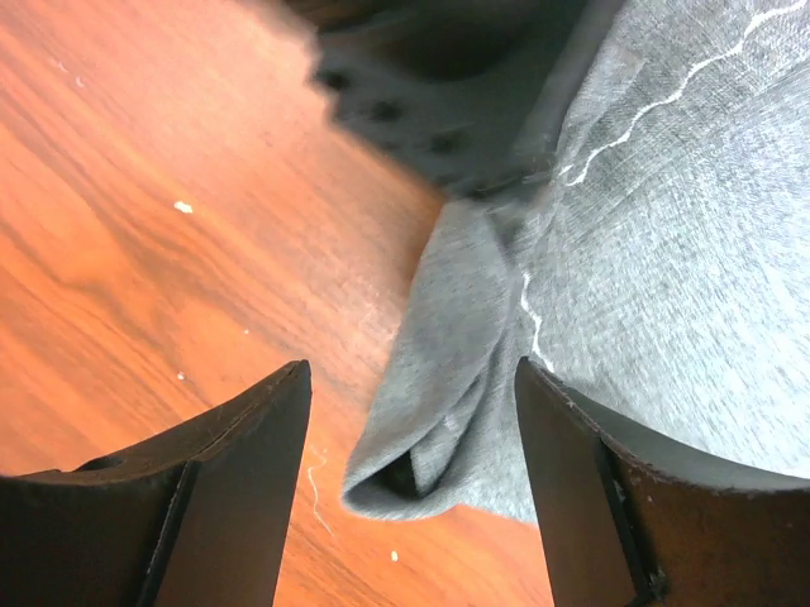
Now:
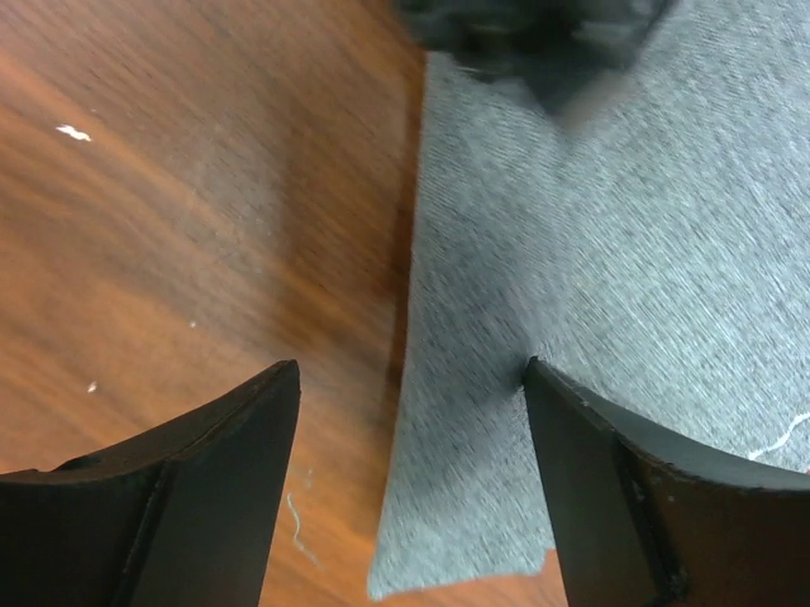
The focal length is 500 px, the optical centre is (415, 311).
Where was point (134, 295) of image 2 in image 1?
[211, 310]
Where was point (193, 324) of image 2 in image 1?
[246, 331]
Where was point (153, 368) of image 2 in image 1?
[220, 363]
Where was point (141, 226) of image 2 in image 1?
[218, 264]
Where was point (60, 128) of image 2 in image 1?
[176, 205]
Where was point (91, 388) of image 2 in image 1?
[180, 377]
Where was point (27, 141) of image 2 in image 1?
[157, 213]
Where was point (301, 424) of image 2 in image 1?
[319, 410]
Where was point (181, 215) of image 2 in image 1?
[242, 257]
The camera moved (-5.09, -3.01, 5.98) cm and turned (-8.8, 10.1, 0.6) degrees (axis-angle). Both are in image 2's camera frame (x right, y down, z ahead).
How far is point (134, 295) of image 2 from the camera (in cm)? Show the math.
In image 1: (211, 310)
Lens distortion: small
With the camera's turn undone = (211, 310) rotated by (8.8, -10.1, -0.6) degrees = (95, 231)
Parallax in y = 231 - 295 = -64 px
Pixels from centre = 231 - 311 = -80 px
Depth = (focal length * move down - pixels from centre * move ahead) / parallax = (500 * (-3.01) - (-80) * 5.98) / (-64) = (-1505 - (-478.4)) / (-64) = -1026.6 / (-64) = 16.0 cm
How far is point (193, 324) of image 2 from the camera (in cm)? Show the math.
In image 1: (246, 331)
Lens distortion: small
With the camera's turn undone = (246, 331) rotated by (8.8, -10.1, -0.6) degrees = (139, 255)
Parallax in y = 255 - 324 = -69 px
Pixels from centre = 255 - 311 = -56 px
Depth = (focal length * move down - pixels from centre * move ahead) / parallax = (500 * (-3.01) - (-56) * 5.98) / (-69) = (-1505 - (-334.88)) / (-69) = -1170.12 / (-69) = 17.0 cm
